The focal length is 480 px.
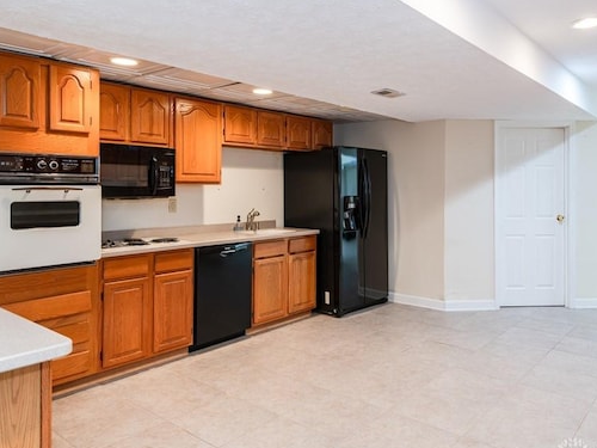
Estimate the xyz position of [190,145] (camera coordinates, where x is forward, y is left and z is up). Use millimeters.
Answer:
(4099, 918, 670)

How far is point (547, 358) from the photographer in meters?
3.74

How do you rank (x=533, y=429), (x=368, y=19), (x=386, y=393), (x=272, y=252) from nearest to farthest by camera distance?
(x=368, y=19) → (x=533, y=429) → (x=386, y=393) → (x=272, y=252)

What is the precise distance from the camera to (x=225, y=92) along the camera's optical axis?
4.05 meters

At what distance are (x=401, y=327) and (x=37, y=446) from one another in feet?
12.2

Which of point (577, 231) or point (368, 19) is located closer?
point (368, 19)

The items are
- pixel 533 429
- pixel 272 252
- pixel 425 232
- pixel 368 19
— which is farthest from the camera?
pixel 425 232

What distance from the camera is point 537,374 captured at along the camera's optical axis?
3434 mm

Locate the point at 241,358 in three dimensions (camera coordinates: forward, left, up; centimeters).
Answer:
(379, 44, -105)

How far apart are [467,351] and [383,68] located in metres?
2.38

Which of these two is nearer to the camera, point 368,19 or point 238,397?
point 368,19

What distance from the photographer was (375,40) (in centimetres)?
237

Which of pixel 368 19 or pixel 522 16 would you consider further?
pixel 522 16

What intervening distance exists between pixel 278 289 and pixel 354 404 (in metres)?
1.80

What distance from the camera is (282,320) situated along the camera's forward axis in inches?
189

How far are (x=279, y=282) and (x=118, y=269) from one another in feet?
5.54

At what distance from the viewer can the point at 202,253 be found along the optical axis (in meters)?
3.89

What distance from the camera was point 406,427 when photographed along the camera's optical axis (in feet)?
8.86

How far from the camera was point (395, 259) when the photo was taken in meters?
5.68

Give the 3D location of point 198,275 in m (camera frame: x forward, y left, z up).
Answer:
(3.87, 0.79, -0.41)

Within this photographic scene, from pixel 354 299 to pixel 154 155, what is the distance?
255 centimetres

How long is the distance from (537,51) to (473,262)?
103 inches

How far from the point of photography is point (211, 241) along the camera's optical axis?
396 cm
